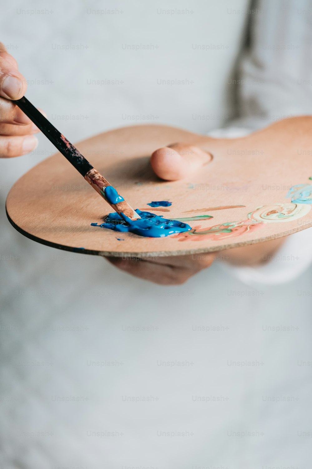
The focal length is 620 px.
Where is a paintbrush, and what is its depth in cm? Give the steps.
Pixel: (77, 160)
Edges: (19, 100), (134, 219)
Size in the image = sqrt((134 - 19)^2 + (219 - 100)^2) = 165 px
Actual size: about 11.8 cm
Depth = focal length * actual size / size in the image = 620 * 11.8 / 165 = 44.3 cm
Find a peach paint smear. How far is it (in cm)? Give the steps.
Pixel: (220, 230)
Edges: (172, 237), (264, 224)
Size in the image = sqrt((264 - 172)^2 + (237 - 224)^2) = 93 px
Actual size: about 5.9 cm
Depth = focal length * actual size / size in the image = 620 * 5.9 / 93 = 39.3 cm
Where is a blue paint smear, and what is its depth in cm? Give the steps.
Pixel: (144, 224)
Edges: (91, 224), (190, 228)
Size in the image = sqrt((190 - 91)^2 + (228 - 224)^2) = 99 px
Actual size: about 6.6 cm
Depth = focal length * actual size / size in the image = 620 * 6.6 / 99 = 41.3 cm
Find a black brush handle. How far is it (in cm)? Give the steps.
Pixel: (55, 136)
Edges: (19, 100), (87, 171)
Size in the image = sqrt((87 - 19)^2 + (171 - 100)^2) = 98 px
Actual size: about 7.1 cm
Depth = focal length * actual size / size in the image = 620 * 7.1 / 98 = 44.9 cm
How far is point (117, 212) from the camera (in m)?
0.426
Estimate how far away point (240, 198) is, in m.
0.449
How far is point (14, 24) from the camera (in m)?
0.640
